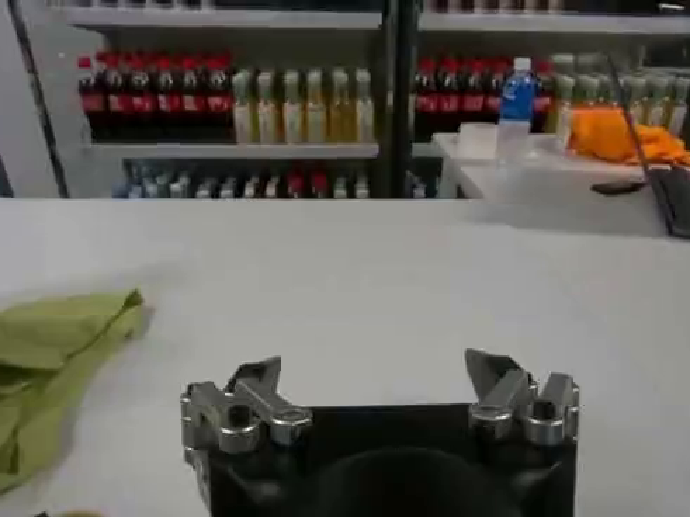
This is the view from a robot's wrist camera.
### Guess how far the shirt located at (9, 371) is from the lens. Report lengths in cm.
About 34.7 centimeters

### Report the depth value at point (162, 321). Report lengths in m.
About 0.429 meters

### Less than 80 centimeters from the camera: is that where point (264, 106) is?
No

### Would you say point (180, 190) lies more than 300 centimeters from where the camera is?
No

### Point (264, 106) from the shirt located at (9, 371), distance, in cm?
About 117.7 centimeters

